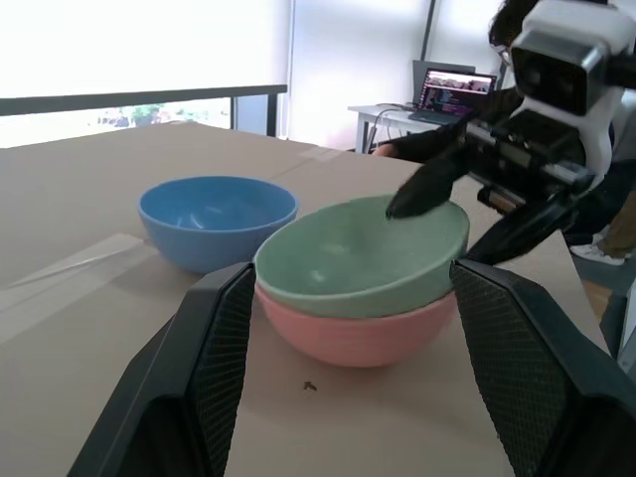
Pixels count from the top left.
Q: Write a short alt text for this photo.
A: Robot grippers work with colourful bowls on a table in a bright room.
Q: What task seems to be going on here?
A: Stacking bowls
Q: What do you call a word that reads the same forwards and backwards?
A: A word that reads the same forwards and backwards is called a palindrome.
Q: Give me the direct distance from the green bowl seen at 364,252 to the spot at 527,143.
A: 0.131 m
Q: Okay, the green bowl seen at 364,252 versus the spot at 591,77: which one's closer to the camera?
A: the spot at 591,77
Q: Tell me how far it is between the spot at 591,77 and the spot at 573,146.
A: 0.043 m
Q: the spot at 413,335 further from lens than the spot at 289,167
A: no
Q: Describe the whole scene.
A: A green bowl sits tilted in a pink bowl on a beige tabletop, with a blue bowl nearby and a second robot gripper reaching in from the right. Dark gripper jaws frame the bottom of the view. In the background there are window blinds, an open laptop on a white table and part of a person.
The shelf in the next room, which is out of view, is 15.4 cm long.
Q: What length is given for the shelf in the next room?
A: The shelf in the next room is given as 15.4 cm long.
